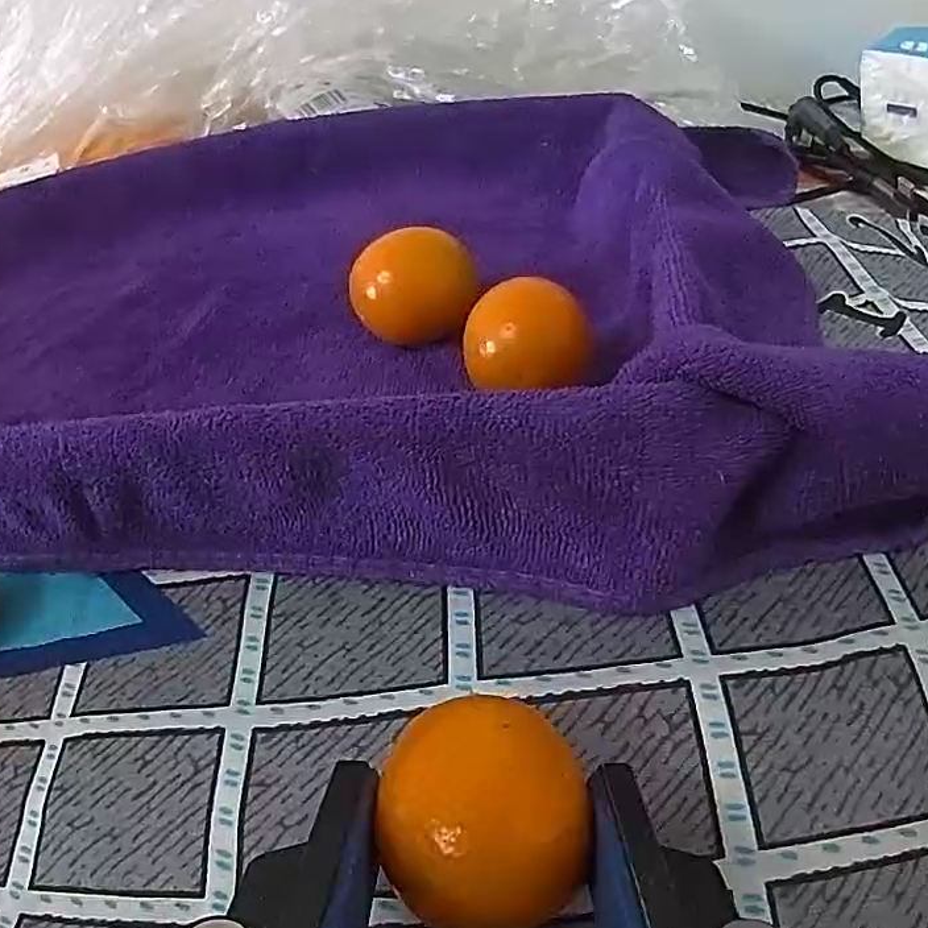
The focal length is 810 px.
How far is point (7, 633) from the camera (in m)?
0.167
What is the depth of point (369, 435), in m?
0.145
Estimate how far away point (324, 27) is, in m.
0.332
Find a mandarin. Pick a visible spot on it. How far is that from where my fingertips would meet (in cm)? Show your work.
Where the fingertips would meet: pixel (490, 803), depth ≈ 12.9 cm
Mandarin: pixel (484, 810), depth ≈ 10.0 cm
Forward = object depth − fingertip depth = 10.0 − 12.9 = -2.9 cm
Right of the fingertips ≈ -0.1 cm
Down from the fingertips ≈ -0.8 cm
Distance = √(forward² + right² + down²) = √((-2.9)² + (-0.1)² + (-0.8)²) = 3.0 cm
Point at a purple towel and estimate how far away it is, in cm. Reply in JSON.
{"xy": [162, 386], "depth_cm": 21.7}
